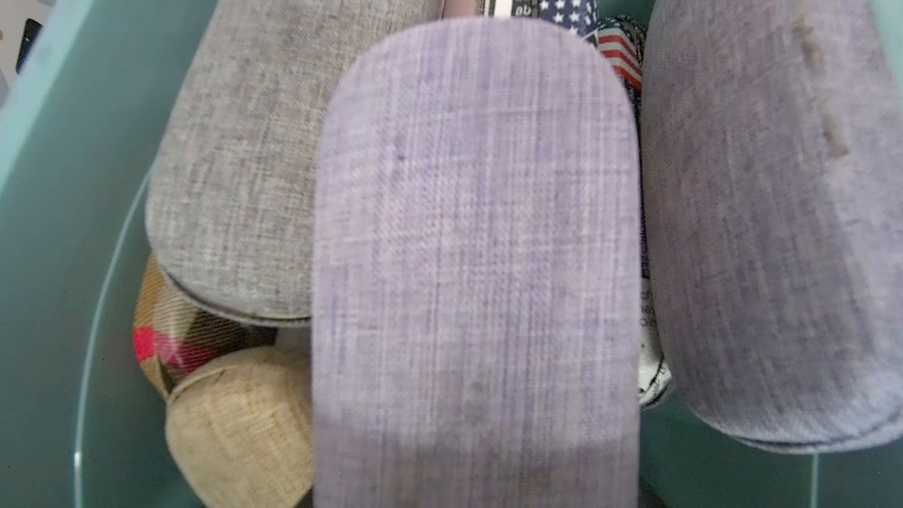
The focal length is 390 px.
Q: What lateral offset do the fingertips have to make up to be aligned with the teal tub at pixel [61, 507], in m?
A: left 0.115 m
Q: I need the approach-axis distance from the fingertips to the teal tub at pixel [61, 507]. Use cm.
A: ~0.6 cm
